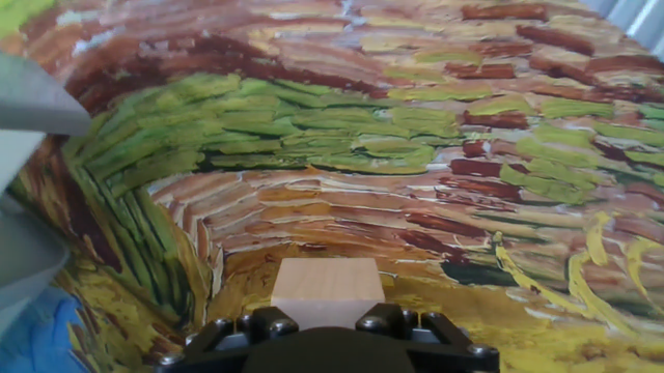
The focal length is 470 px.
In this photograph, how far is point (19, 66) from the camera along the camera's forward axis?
0.21m

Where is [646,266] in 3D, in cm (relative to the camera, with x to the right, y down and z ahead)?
(21.8, 5.9, 32.9)

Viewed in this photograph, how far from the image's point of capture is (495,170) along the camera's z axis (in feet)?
1.07

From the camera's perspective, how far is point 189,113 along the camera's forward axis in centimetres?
32.8

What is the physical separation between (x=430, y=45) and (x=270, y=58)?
0.361 ft

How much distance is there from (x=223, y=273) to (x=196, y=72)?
142 mm

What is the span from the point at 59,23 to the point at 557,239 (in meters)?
0.38

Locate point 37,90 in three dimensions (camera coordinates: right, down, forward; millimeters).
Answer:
(-129, -40, 204)

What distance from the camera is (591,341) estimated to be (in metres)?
0.33

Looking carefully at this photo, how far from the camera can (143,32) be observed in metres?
0.32

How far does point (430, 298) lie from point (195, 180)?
0.610ft

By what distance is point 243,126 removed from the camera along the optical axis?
32.8cm

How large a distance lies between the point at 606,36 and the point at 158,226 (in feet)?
1.10

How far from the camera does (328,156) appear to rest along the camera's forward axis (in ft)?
1.07

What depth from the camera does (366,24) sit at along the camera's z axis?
12.63 inches

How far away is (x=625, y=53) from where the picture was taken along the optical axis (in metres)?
0.32

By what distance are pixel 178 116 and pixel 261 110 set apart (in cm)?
5.8

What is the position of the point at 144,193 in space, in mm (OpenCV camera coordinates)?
(-134, 8, 332)
